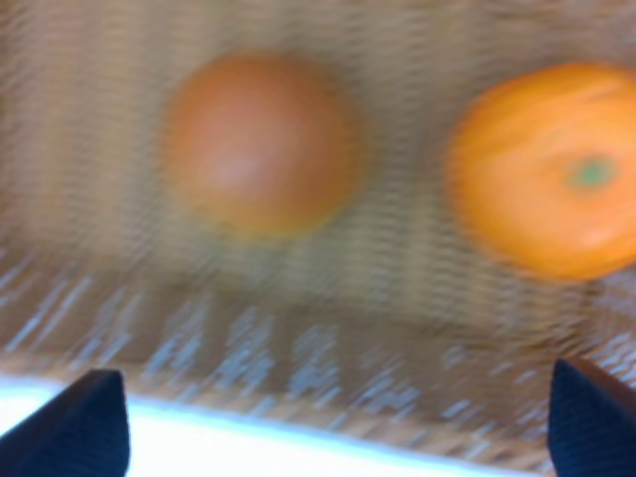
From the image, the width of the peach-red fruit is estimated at 7.0 centimetres.
